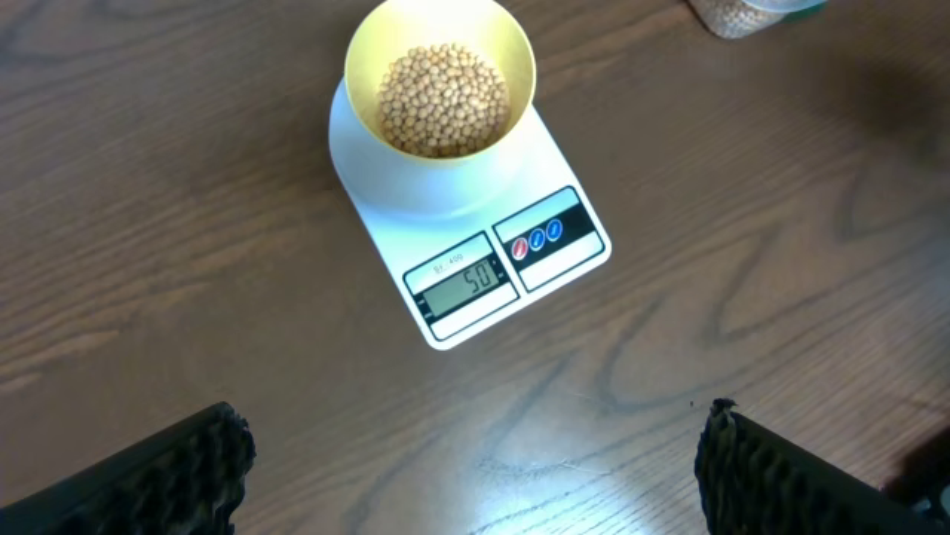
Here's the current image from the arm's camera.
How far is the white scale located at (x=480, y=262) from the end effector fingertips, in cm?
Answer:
25.2 centimetres.
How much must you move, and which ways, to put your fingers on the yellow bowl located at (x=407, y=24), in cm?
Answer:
The fingertips need to go 4.8 centimetres to the left, 7.7 centimetres up and 29.2 centimetres forward.
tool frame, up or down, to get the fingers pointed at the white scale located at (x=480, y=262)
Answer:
In the gripper's frame, pointing straight at the white scale located at (x=480, y=262) requires the gripper to move down.
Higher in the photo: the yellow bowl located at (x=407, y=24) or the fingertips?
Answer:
In the photo, the yellow bowl located at (x=407, y=24) appears higher than the fingertips.
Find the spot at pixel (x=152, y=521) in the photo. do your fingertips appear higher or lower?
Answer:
The fingertips are higher in the photo.
